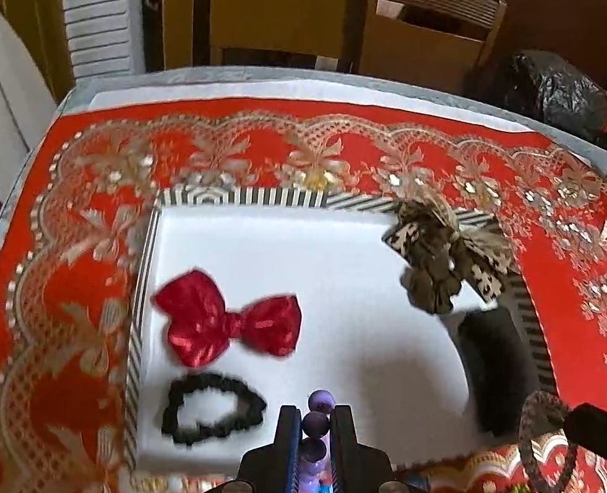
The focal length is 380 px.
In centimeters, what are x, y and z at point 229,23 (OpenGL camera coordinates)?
(-18.7, 57.2, -83.3)

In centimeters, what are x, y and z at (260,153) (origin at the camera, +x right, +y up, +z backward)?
(-4.7, 10.4, -41.5)

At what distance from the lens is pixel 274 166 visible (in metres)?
0.405

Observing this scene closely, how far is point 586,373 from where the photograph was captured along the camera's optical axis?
31.0 cm

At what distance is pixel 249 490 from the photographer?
2.62 inches

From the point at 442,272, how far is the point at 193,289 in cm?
21.1

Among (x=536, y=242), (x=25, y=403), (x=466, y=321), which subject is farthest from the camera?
(x=536, y=242)

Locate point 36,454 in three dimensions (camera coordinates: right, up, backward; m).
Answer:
(-0.201, -0.139, -0.197)

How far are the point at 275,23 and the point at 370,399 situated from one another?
90.7 centimetres

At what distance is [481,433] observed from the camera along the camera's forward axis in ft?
0.840

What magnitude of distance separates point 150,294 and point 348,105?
37.6 centimetres

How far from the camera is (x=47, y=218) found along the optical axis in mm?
324

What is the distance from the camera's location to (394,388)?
272mm

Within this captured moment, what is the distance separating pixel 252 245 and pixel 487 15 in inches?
36.88

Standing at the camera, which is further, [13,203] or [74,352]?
[13,203]

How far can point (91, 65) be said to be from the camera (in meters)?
0.885

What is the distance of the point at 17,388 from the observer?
22.3cm

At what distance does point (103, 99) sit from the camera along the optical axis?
45.8 centimetres

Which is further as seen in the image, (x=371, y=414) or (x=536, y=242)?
(x=536, y=242)

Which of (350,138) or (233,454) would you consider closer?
(233,454)

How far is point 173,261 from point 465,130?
46.8 cm

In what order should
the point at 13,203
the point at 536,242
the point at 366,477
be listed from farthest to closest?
the point at 536,242, the point at 13,203, the point at 366,477

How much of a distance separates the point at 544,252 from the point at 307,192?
30.6 centimetres
